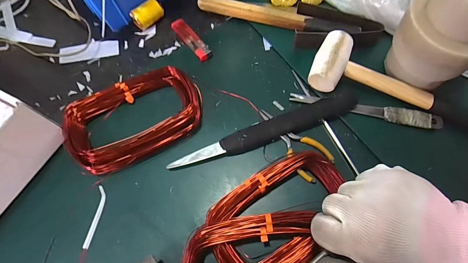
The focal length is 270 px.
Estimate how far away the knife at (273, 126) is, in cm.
36.3
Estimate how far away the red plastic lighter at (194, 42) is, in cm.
41.7
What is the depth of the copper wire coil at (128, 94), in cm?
36.2
